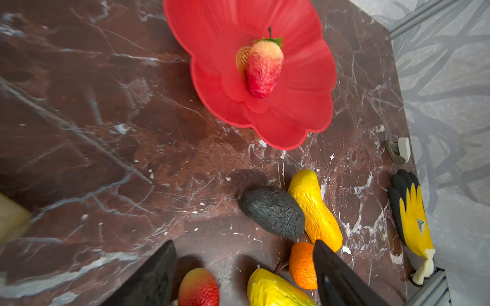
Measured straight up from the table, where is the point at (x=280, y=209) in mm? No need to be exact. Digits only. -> 46
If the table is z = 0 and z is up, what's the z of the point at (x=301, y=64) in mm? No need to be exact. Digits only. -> 20
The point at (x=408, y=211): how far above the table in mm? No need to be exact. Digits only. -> 25
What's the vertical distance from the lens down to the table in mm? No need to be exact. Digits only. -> 204
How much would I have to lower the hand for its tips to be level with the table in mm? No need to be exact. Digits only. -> 114
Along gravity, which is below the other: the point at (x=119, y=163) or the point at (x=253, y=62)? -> point at (x=119, y=163)
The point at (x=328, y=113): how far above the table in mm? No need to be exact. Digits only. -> 49
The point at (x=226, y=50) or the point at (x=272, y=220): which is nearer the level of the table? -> point at (x=226, y=50)
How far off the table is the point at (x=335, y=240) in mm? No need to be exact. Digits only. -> 40
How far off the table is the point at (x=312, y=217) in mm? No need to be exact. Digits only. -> 32
